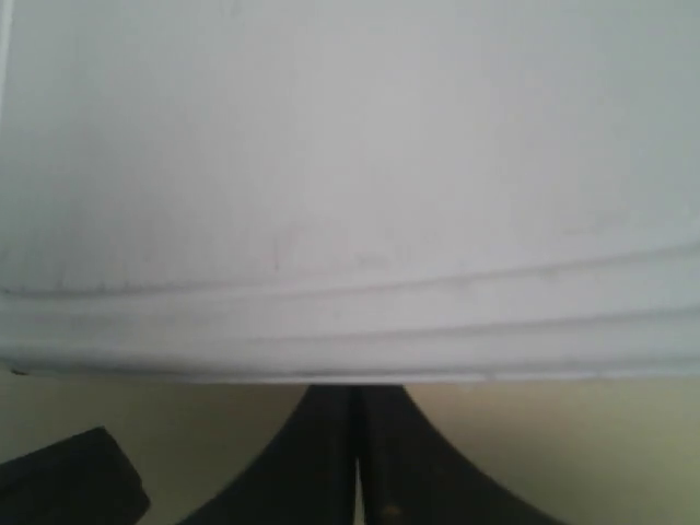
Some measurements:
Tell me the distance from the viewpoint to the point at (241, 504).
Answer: Its depth is about 2.6 in.
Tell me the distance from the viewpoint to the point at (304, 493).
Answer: Its depth is about 2.6 in.
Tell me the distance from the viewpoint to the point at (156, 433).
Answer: Its depth is about 7.6 in.
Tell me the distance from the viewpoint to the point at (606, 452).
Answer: Its depth is about 5.0 in.
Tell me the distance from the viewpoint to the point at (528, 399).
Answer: Its depth is about 5.4 in.
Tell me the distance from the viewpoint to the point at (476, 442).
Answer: Its depth is about 5.6 in.
